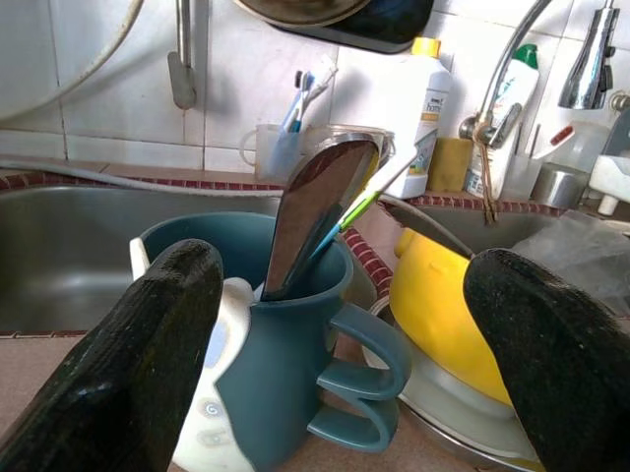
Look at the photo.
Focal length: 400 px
**Length of the straight line joining the spot at (433, 349) and the spoon at (312, 211)?**
9 centimeters.

**Length of the straight line joining the spot at (253, 160) and the spot at (22, 103)?**
32 centimeters.

**Length of the straight line joining the spot at (608, 89) and the spot at (465, 392)?**
50 centimeters.

